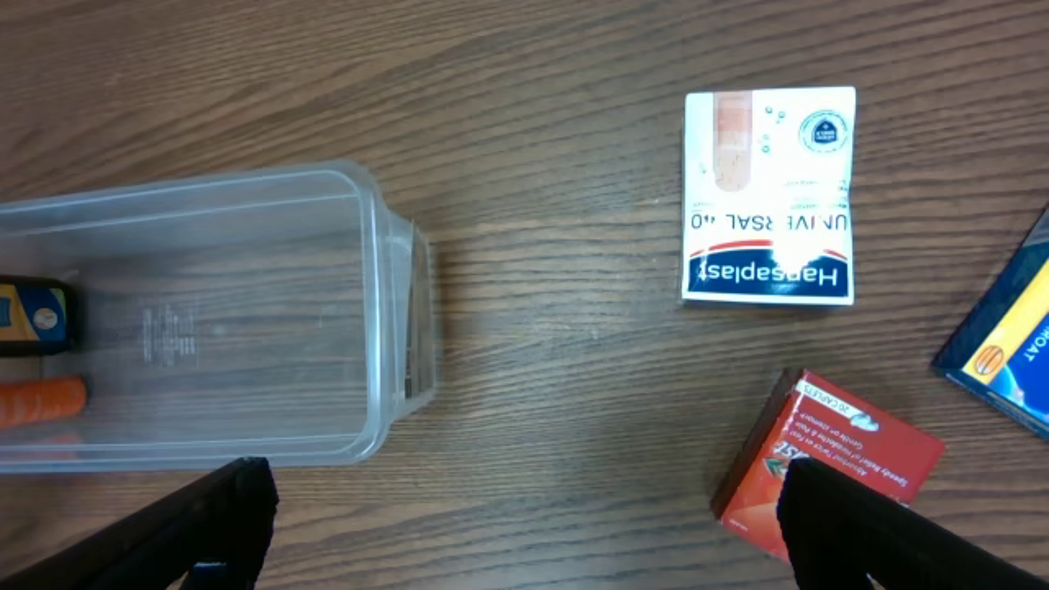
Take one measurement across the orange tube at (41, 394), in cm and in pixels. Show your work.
Actual span ≈ 2.6 cm
Edges: (40, 381), (44, 420)
Span in pixels = √((44 - 40)² + (420 - 381)²) = 39 px
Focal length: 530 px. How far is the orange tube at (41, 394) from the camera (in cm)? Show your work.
Distance = focal length · actual span / span in pixels = 530 · 2.6 / 39 = 35.3 cm
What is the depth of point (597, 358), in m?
0.305
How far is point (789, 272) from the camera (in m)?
0.254
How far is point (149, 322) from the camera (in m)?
0.365
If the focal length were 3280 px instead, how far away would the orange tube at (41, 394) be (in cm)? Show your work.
Distance = focal length · actual span / span in pixels = 3280 · 2.6 / 39 = 218.7 cm
